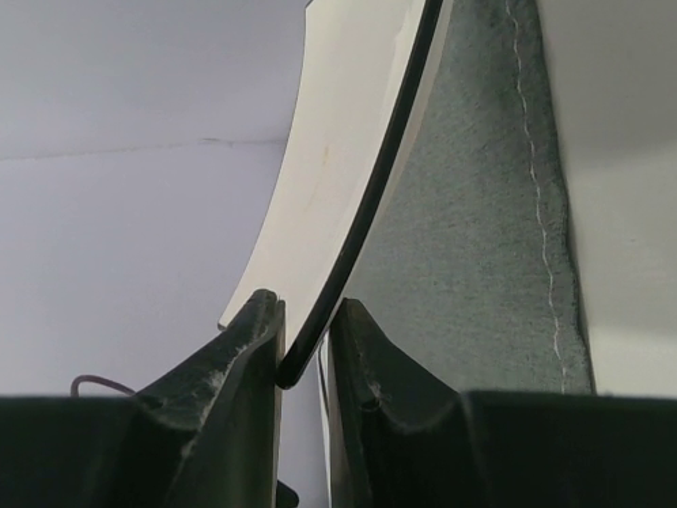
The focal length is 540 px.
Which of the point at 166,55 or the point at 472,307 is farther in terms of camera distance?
the point at 166,55

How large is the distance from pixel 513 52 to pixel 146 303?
865 millimetres

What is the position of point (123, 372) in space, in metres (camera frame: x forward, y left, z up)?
(0.975, 0.398, -0.219)

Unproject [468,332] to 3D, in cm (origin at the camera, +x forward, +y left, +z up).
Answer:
(36.7, -8.8, -5.3)

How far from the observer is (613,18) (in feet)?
0.71

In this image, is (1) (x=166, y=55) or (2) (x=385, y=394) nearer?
(2) (x=385, y=394)

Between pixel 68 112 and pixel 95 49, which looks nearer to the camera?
pixel 95 49

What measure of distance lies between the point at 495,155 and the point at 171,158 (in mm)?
831

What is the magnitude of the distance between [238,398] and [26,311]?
1033 millimetres

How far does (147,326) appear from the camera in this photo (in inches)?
38.98

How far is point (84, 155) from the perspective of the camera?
3.228 ft

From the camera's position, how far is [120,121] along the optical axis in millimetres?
833

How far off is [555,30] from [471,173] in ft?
0.36

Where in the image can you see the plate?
[347, 117]

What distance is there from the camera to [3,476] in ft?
0.10

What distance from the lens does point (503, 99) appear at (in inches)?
11.75

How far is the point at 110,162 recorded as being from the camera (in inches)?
39.15

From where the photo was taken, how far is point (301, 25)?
1.954 feet
